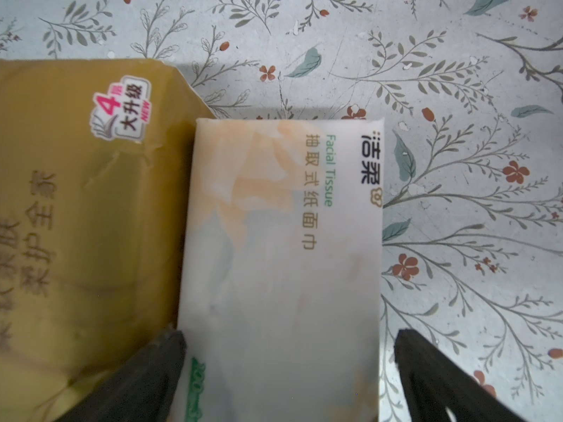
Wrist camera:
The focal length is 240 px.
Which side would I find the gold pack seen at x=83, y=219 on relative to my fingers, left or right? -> Hmm, left.
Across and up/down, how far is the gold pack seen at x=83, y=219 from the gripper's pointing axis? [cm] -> In the gripper's own frame, pointing the fingers straight at the gold pack seen at x=83, y=219 calls for a shift of 7.5 cm left and 4.7 cm up.
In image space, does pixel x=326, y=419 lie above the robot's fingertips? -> No.
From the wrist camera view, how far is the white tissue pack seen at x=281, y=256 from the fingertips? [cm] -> roughly 3.4 cm
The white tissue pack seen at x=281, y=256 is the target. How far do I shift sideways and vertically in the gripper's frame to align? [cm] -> It's 0.6 cm left and 3.1 cm up in the gripper's frame.
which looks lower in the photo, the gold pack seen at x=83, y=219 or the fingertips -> The fingertips are lower in the photo.
